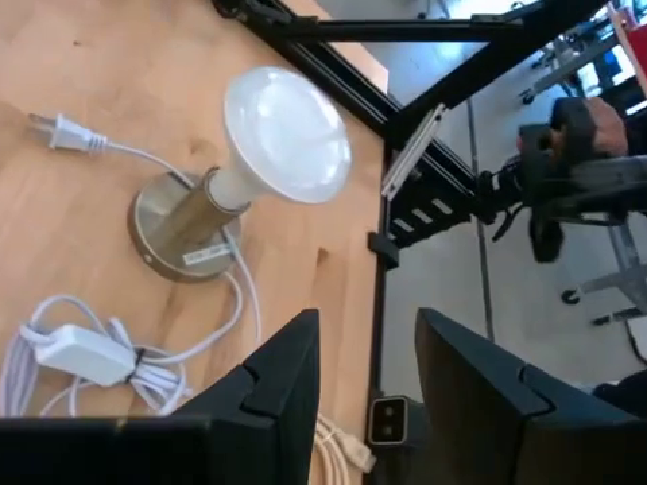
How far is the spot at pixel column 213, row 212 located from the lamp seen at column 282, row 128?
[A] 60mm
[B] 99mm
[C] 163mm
[B] 99mm
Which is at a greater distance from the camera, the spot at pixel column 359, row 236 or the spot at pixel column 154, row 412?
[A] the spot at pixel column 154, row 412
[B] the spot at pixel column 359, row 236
[B] the spot at pixel column 359, row 236
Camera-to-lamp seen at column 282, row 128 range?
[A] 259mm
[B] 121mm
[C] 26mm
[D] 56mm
[A] 259mm
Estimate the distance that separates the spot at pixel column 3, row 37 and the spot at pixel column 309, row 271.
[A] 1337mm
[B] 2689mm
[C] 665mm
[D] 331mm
[D] 331mm
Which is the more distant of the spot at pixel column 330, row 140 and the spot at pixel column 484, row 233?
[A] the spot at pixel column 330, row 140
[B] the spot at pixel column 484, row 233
[B] the spot at pixel column 484, row 233
